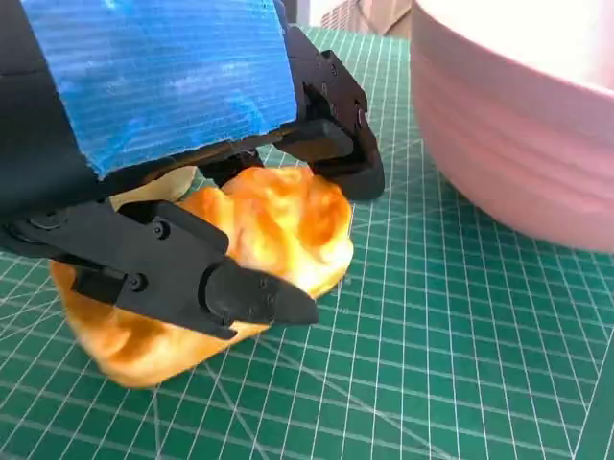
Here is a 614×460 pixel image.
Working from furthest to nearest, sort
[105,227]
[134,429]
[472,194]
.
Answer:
[472,194] > [134,429] > [105,227]

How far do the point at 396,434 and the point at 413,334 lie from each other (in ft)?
0.135

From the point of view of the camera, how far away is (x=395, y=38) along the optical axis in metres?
0.393

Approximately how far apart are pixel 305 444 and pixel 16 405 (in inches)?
3.90

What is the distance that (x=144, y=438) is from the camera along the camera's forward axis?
0.123 meters

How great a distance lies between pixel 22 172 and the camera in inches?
1.98

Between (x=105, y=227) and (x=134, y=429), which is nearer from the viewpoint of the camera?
(x=105, y=227)

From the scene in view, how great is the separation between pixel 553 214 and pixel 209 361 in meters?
0.146

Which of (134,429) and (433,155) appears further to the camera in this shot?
(433,155)

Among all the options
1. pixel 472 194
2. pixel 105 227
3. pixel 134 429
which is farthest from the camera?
pixel 472 194

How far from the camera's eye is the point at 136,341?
113mm

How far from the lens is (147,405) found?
130 millimetres

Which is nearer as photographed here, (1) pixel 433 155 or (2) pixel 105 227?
(2) pixel 105 227

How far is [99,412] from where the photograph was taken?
0.418 ft

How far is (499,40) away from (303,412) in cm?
23.4

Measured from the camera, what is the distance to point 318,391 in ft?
0.454

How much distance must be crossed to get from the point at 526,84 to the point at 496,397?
11.2 cm

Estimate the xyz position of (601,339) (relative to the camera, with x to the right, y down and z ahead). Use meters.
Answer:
(0.129, 0.047, 0.163)

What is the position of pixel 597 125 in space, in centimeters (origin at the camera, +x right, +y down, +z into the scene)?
(8.7, -3.2, 11.1)

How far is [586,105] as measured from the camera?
4.30 inches

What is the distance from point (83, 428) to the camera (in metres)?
0.124

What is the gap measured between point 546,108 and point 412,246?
9.0cm

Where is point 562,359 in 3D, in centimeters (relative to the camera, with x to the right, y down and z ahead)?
(10.7, 5.3, 15.4)
